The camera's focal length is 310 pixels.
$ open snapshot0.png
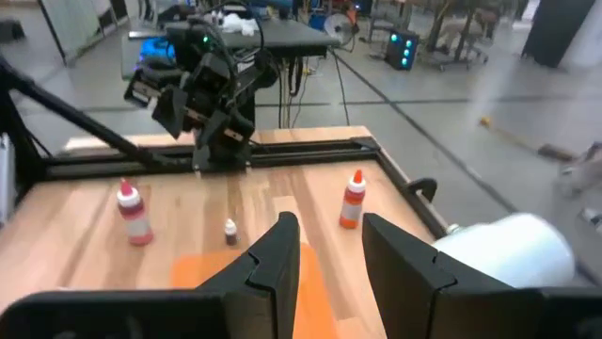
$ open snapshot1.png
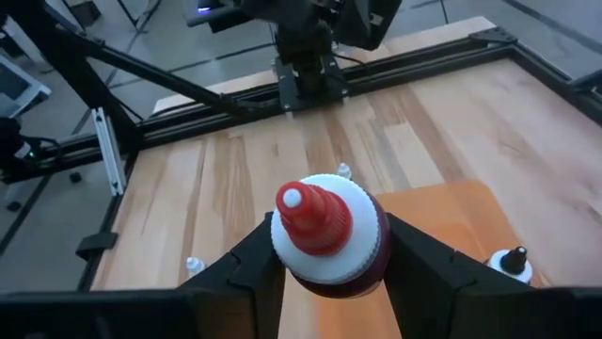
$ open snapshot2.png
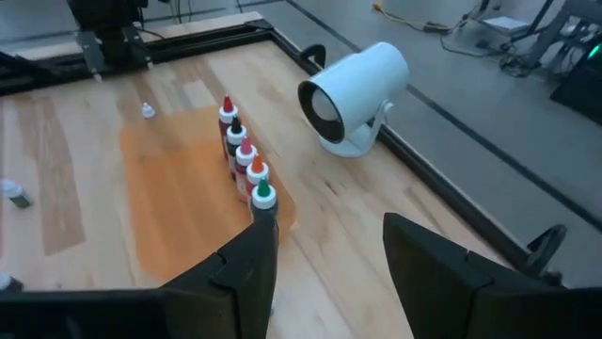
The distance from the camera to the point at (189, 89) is two feet.
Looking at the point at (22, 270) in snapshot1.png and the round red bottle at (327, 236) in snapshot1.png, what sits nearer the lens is the round red bottle at (327, 236) in snapshot1.png.
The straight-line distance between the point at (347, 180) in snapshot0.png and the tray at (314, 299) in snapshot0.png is one foot.
